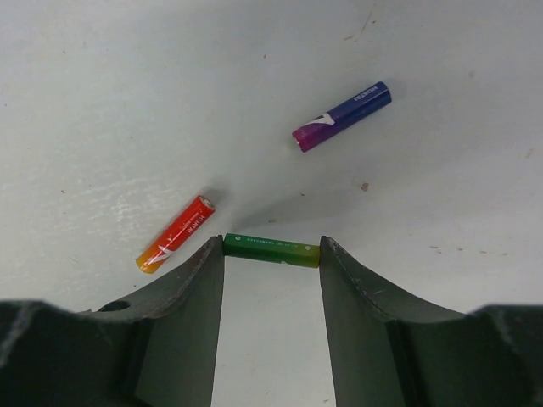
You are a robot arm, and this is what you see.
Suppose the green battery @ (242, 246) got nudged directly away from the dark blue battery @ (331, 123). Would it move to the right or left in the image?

left

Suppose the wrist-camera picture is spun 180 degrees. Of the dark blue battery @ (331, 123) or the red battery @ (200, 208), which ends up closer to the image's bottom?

the dark blue battery

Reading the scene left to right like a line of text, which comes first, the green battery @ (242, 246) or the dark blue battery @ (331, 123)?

the green battery

